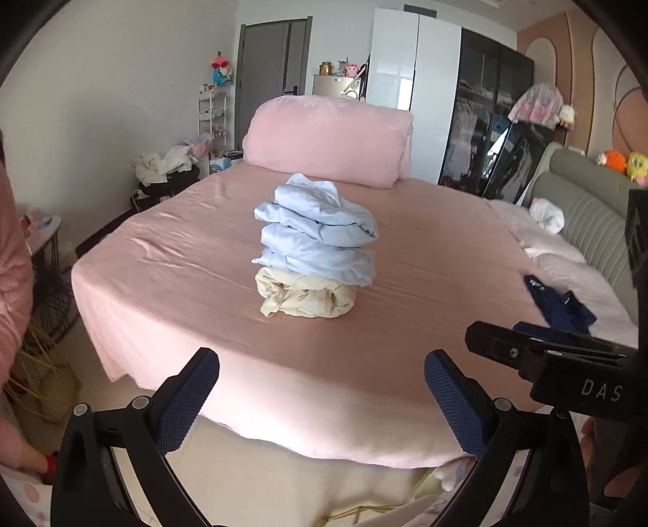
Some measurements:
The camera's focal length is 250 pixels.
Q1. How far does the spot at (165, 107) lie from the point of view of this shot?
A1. approximately 145.3 centimetres

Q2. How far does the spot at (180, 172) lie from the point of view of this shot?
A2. approximately 185.4 centimetres

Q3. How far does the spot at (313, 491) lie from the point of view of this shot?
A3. approximately 51.3 centimetres

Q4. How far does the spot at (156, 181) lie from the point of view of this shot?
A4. approximately 170.7 centimetres

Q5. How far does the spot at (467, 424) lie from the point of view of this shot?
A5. approximately 6.7 centimetres

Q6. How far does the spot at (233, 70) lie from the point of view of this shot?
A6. approximately 186.3 centimetres

